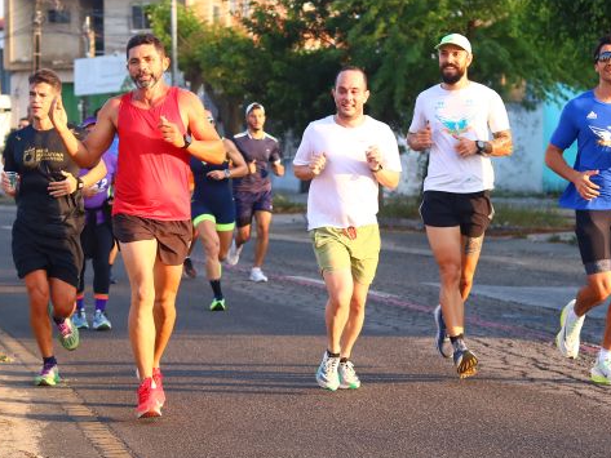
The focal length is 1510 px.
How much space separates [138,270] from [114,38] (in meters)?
59.0

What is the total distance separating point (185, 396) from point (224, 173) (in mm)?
5720

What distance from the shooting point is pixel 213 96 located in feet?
158

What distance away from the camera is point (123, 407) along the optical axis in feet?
27.7

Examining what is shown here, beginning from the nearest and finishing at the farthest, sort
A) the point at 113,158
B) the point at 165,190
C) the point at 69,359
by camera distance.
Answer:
the point at 165,190, the point at 69,359, the point at 113,158

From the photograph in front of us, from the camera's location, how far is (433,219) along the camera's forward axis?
931 cm

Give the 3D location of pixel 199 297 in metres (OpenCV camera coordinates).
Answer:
(-1.02, 0.66, 14.47)

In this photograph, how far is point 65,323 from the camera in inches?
391

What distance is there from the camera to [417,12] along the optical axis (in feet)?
84.7

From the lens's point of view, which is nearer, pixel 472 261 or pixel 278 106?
pixel 472 261

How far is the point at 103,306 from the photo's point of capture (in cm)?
1207

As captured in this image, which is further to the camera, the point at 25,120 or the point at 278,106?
the point at 278,106

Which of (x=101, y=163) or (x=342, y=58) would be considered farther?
(x=342, y=58)

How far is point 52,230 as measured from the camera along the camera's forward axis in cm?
942

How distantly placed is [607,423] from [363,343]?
133 inches

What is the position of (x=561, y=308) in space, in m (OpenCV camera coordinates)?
(2.22, 0.70, 13.08)

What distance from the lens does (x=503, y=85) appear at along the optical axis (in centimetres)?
2610

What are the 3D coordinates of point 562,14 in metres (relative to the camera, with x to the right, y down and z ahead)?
(3.59, -3.00, 21.05)

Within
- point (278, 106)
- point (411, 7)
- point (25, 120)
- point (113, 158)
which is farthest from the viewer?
point (278, 106)

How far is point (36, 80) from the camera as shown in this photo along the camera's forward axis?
9.17 m

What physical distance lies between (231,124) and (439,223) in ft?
127

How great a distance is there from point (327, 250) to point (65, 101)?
191 feet

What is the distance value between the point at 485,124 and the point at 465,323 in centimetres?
315
